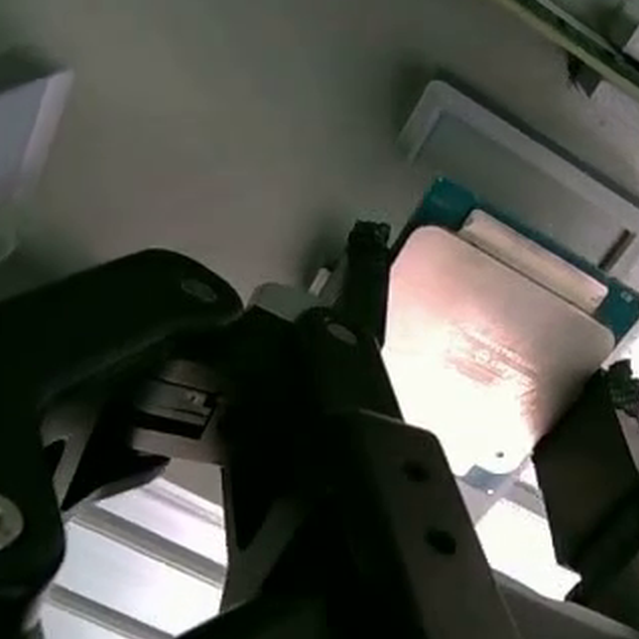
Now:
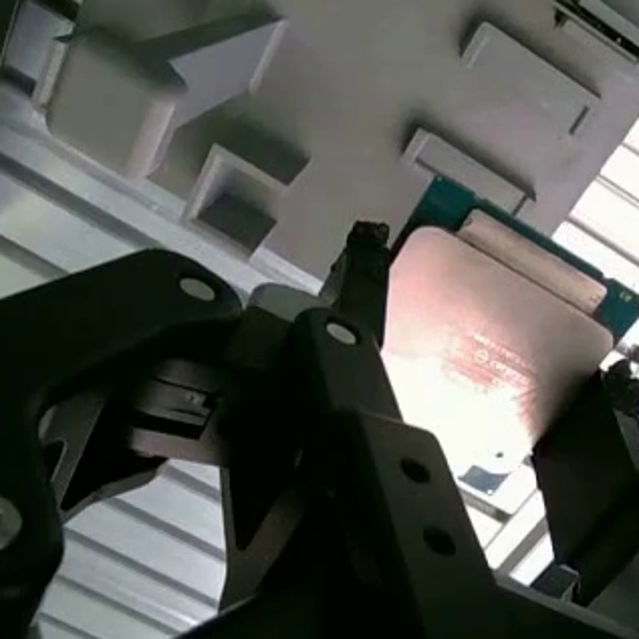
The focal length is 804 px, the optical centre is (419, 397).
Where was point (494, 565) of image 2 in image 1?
out of view
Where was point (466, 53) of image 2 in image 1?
[402, 137]
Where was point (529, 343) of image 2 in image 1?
moved
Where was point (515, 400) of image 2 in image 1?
moved
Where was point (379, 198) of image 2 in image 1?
hidden
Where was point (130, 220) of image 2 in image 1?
out of view
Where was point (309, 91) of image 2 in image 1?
[127, 196]
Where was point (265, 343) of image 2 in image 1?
on the gripper
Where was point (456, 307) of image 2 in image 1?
moved
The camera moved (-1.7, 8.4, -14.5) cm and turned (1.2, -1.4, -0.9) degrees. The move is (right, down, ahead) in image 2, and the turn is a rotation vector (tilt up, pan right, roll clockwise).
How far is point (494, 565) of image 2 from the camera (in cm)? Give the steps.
Match in image 1: out of view, so can't triangulate
Depth by eye ≈ 46.2 cm
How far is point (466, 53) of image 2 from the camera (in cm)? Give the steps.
Match in image 1: (402, 137)
Lens distortion: small
Without the rotation = (402, 137) rotated by (-1.2, 1.4, 0.9) degrees = (426, 155)
Shift in y = 155 − 53 = 102 px
Pixels from centre = 155 − 397 = -242 px
Depth = (focal length × move down − pixels from centre × move ahead) / shift = (804 × 8.4 − (-242) × (-14.5)) / 102 = (6753.6 − 3509) / 102 = 3244.6 / 102 = 31.8 cm
